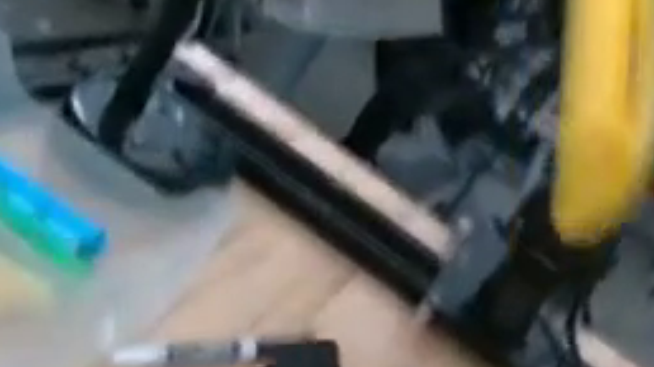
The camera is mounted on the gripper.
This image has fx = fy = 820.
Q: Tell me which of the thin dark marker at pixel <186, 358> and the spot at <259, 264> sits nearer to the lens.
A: The thin dark marker at pixel <186, 358> is in front.
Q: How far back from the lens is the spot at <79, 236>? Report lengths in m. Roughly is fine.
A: Its depth is about 0.49 meters.
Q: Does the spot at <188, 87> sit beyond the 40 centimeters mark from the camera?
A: yes
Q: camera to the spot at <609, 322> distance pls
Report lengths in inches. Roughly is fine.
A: The camera is 127 inches from the spot at <609, 322>.
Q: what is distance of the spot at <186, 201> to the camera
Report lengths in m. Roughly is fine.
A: Approximately 0.54 meters.
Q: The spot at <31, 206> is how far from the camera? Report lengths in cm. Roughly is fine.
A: Its depth is about 50 centimeters.
